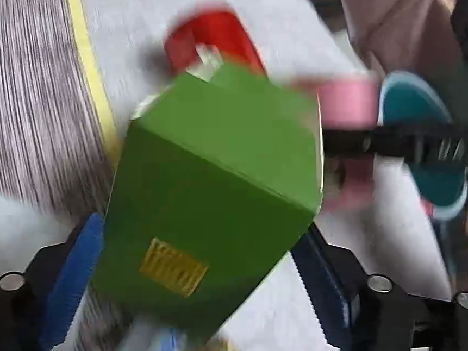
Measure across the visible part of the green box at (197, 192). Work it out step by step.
Real size ≈ 6.0 cm
Endpoints: (120, 160), (300, 235)
Size in the image = √((300 − 120)² + (235 − 160)²) = 195 px
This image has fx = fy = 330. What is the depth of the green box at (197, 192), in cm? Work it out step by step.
Depth = focal length × real size ÷ size in the image = 330 × 6.0 ÷ 195 = 10.2 cm
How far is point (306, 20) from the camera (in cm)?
33.7
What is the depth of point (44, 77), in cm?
22.7
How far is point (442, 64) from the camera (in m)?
0.44
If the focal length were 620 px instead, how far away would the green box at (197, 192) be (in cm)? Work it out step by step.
Depth = focal length × real size ÷ size in the image = 620 × 6.0 ÷ 195 = 19.1 cm
